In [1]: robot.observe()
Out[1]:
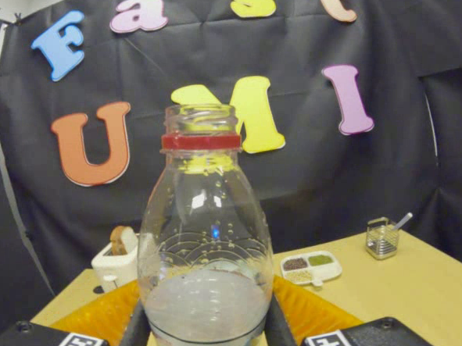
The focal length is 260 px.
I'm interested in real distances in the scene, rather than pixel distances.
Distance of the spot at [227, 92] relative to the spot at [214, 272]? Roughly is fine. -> Around 80 centimeters.
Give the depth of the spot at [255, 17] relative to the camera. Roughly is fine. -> Around 80 centimeters.
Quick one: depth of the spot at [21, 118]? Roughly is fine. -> Around 71 centimeters.
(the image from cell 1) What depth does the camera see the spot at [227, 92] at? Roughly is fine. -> Around 82 centimeters.
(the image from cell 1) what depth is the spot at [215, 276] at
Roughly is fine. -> Around 9 centimeters.
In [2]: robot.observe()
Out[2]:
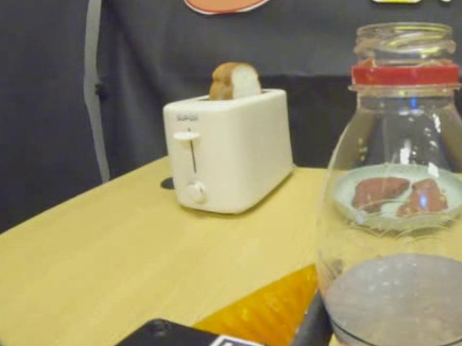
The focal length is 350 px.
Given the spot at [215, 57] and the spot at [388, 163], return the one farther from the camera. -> The spot at [215, 57].
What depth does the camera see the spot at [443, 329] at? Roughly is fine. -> Around 8 centimeters.
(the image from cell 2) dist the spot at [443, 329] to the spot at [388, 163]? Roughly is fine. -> Around 6 centimeters.
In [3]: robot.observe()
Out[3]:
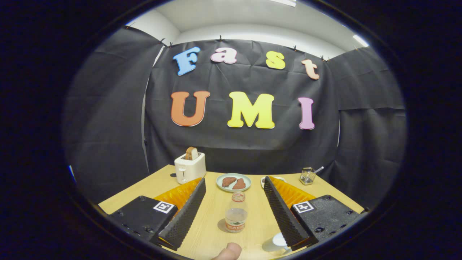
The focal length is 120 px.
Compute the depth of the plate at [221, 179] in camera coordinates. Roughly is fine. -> Around 63 centimeters.
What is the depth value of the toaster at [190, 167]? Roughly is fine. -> Around 51 centimeters.
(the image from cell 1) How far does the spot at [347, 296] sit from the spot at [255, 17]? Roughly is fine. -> Around 106 centimeters.
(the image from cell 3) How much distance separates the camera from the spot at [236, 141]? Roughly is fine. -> Around 81 centimeters.
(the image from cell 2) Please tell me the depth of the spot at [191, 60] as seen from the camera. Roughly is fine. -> Around 74 centimeters.
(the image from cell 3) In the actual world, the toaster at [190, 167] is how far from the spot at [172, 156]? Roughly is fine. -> Around 39 centimeters.
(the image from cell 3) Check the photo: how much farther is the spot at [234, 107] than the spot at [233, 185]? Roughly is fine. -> Around 23 centimeters.
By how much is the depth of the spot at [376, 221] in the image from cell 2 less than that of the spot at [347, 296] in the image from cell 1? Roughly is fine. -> 38 centimeters.
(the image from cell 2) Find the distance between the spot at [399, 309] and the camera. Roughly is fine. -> Around 9 centimeters.
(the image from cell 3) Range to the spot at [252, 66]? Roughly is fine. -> Around 80 centimeters.
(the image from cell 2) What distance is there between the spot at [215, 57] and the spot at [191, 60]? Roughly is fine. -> Around 6 centimeters.
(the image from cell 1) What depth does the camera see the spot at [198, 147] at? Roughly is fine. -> Around 10 centimeters.
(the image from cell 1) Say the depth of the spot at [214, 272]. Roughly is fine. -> Around 9 centimeters.
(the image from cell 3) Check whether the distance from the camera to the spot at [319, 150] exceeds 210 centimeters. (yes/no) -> No.
